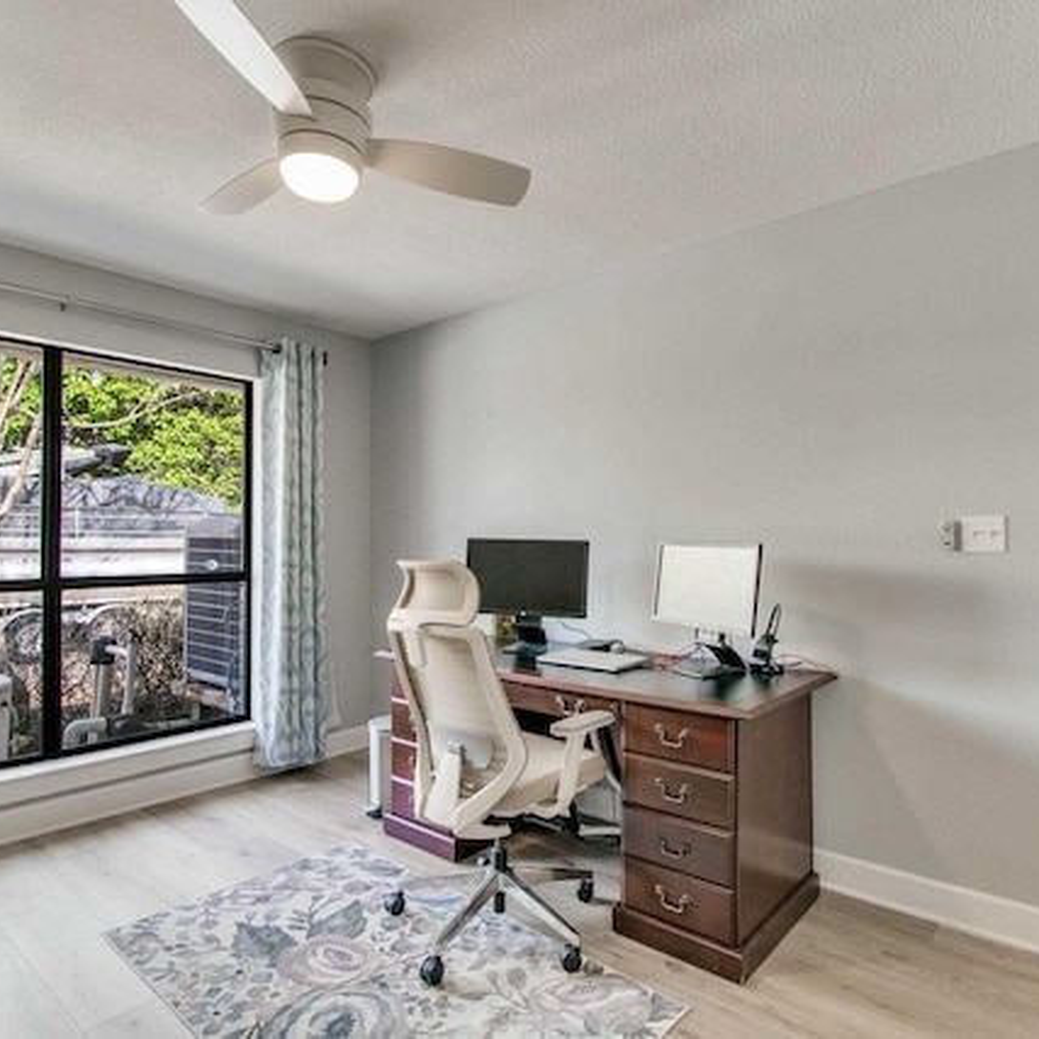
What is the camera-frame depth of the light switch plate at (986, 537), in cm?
227.0
